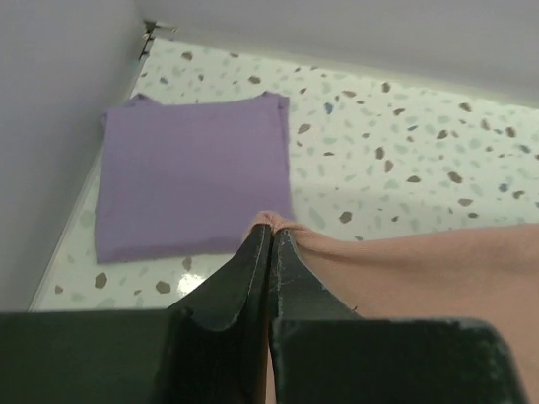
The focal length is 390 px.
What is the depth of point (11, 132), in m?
0.397
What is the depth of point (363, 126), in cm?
57.4
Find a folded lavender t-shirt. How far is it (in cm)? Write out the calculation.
Location: (194, 172)
Edge pixels: (101, 181), (288, 174)
Size in the image = √((288 - 101)² + (181 - 174)²) = 187 px
Actual size ≈ 23.7 cm
Distance from the camera = focal length × actual size / size in the image = 390 × 23.7 / 187 = 49.4 cm
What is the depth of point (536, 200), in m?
0.542
